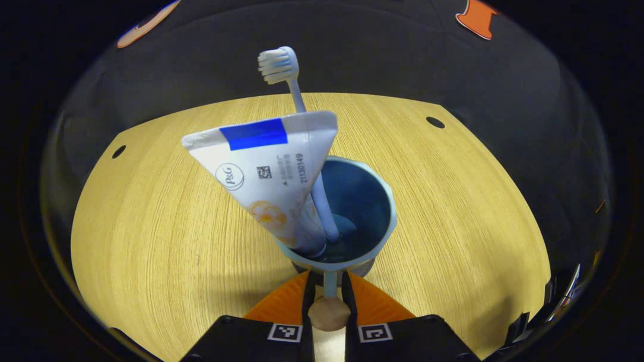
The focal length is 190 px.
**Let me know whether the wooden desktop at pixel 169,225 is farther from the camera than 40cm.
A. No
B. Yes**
A. No

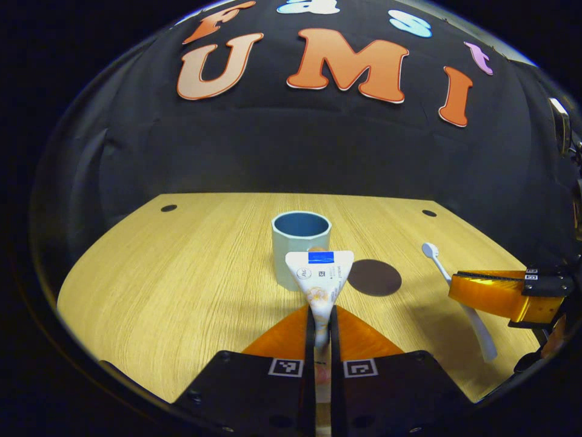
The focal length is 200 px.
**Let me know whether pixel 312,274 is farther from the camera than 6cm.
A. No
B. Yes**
B. Yes

